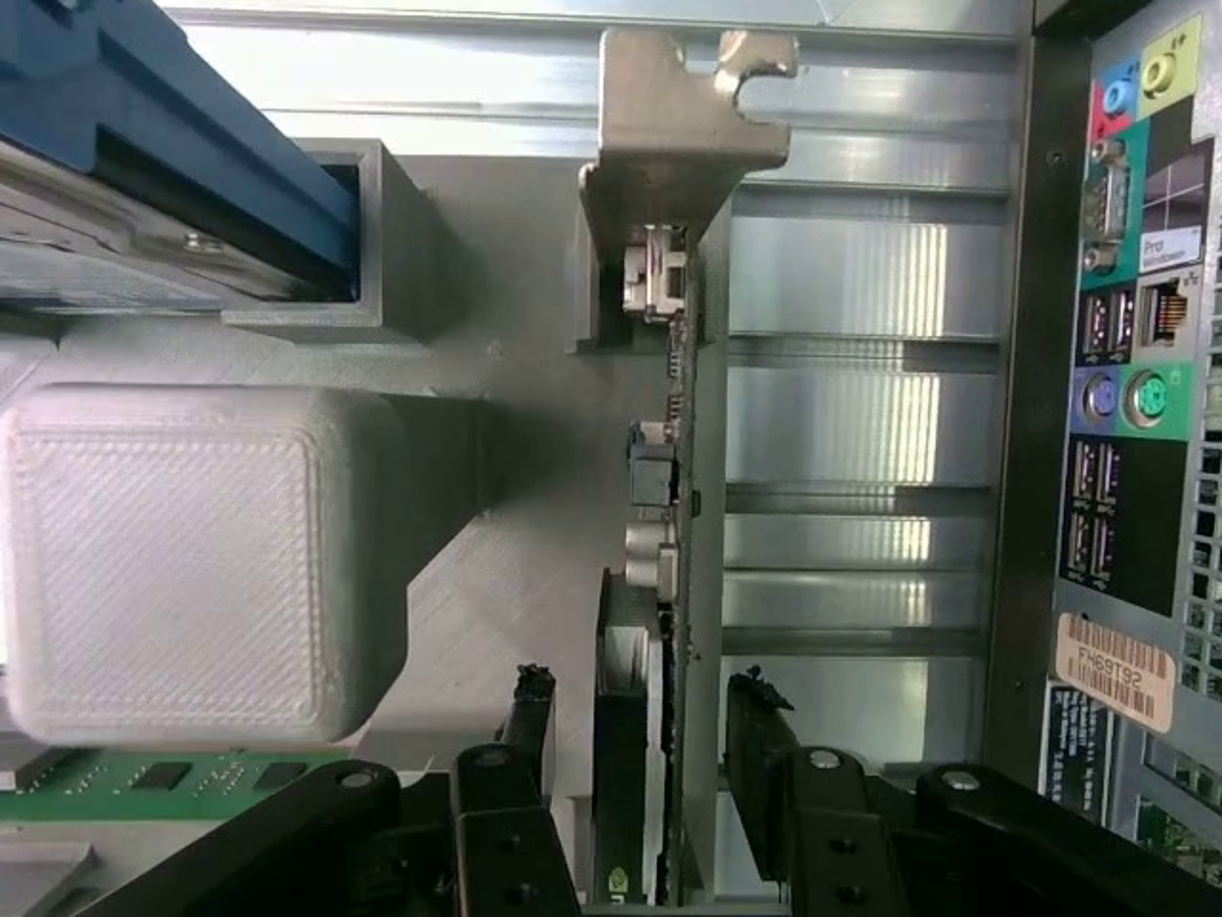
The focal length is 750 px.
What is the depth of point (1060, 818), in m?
0.091
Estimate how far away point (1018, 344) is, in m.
0.187
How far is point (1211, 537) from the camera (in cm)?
14.6
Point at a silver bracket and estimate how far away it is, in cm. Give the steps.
Location: (676, 144)
Edge pixels: (600, 145), (788, 149)
Size in pixels = sqrt((788 - 600)^2 + (149 - 145)^2) = 188 px
Physical size ≈ 1.9 cm
Distance from the camera = focal length * physical size / size in pixels = 750 * 1.9 / 188 = 7.6 cm
